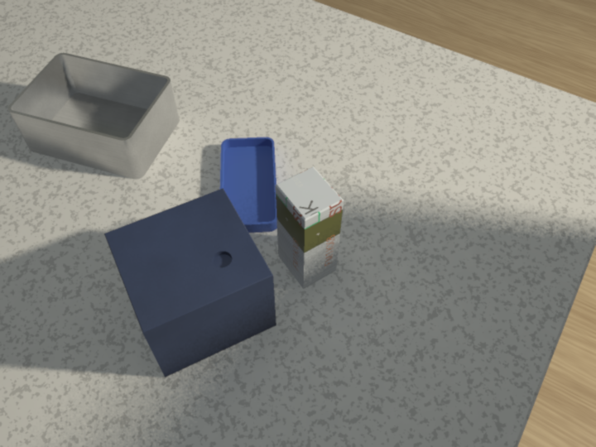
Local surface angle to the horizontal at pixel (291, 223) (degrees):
90
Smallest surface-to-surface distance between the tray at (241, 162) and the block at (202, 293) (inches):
0.3
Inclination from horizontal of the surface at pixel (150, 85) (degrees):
90
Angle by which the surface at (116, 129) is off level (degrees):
0
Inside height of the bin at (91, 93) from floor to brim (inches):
1.5
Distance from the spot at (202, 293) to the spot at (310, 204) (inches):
2.9
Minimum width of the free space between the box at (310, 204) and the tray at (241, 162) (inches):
0.8
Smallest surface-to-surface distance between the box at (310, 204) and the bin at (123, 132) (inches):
4.8
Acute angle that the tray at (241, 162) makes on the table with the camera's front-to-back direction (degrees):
4
